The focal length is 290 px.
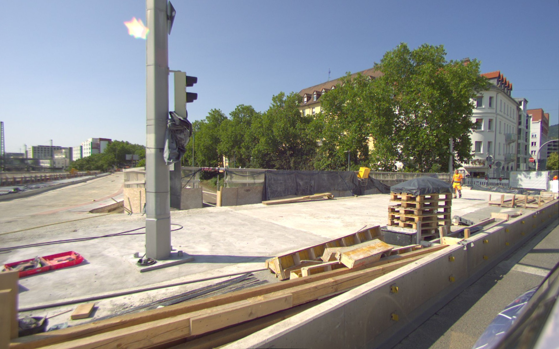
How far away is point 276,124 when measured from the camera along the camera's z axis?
51.2 meters

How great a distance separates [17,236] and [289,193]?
10.4 meters

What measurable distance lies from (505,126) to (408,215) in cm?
5506

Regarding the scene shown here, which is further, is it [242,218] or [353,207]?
[353,207]

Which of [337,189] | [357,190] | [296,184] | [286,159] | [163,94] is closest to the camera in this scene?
[163,94]

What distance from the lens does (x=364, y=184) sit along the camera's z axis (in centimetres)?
1883

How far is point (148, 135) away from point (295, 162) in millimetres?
46473

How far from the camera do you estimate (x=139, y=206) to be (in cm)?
1117

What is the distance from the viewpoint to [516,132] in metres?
49.1

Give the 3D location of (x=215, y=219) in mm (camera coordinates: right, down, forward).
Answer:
(-1766, 1345, 8401)

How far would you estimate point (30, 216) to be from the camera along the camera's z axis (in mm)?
9913

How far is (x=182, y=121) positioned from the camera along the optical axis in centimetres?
484

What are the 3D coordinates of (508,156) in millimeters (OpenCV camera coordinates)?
(40131, -2496, 49885)

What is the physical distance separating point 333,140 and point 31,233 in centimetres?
3775

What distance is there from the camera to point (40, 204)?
14437 mm

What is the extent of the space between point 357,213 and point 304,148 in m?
40.9

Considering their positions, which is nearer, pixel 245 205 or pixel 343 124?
pixel 245 205

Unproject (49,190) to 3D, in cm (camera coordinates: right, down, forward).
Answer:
(-1920, 157, 2451)

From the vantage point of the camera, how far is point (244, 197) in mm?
12789

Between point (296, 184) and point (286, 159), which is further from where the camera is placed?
point (286, 159)

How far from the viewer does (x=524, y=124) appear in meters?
57.2

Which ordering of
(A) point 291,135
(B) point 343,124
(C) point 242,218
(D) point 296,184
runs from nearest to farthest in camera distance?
(C) point 242,218 → (D) point 296,184 → (B) point 343,124 → (A) point 291,135

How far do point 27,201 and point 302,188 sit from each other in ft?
49.5
